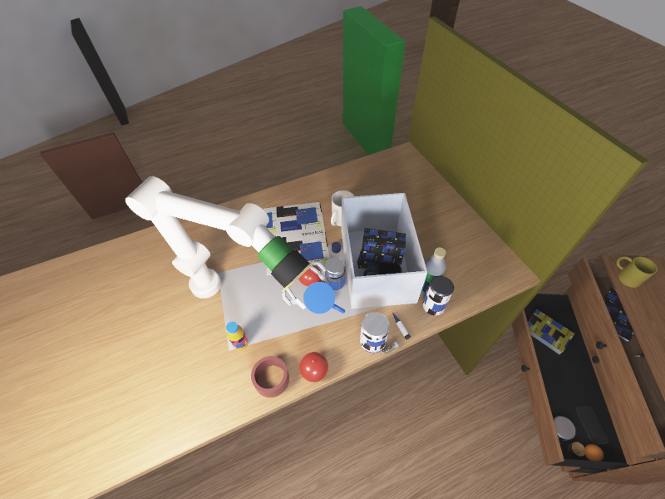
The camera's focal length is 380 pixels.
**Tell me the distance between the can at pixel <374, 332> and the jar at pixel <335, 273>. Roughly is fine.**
About 8in apart.

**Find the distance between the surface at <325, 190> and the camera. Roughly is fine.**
About 56in.

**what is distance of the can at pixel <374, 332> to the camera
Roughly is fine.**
Maybe 38in.

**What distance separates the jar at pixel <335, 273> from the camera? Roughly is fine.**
That's 43in.

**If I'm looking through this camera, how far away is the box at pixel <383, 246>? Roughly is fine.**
Roughly 42in from the viewpoint.

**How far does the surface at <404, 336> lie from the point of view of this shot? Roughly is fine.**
That's 42in.

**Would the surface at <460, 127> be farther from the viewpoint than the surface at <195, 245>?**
yes

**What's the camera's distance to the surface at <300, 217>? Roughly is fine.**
Depth: 53in.

